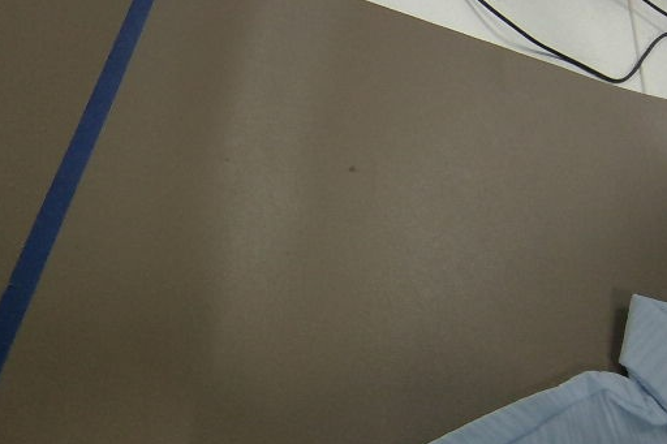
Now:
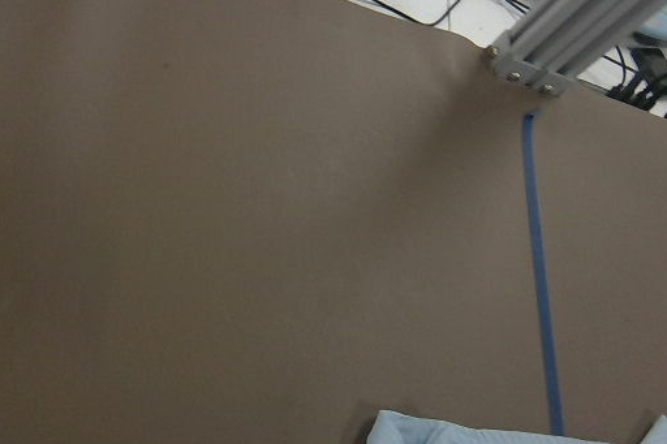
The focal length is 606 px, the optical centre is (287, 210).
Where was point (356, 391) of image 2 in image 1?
out of view
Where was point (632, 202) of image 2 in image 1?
out of view
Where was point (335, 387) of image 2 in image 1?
out of view
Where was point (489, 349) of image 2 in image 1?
out of view
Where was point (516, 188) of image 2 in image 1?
out of view
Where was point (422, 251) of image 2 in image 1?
out of view
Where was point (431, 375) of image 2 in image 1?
out of view
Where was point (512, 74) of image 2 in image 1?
out of view
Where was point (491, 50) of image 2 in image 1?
out of view
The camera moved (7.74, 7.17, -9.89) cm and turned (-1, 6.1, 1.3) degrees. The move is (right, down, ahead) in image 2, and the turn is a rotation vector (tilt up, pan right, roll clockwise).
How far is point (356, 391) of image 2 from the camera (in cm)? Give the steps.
In image 1: out of view, so can't triangulate
Depth by eye ≈ 33.1 cm
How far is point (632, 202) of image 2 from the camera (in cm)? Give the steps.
In image 1: out of view, so can't triangulate
Depth by eye ≈ 49.0 cm
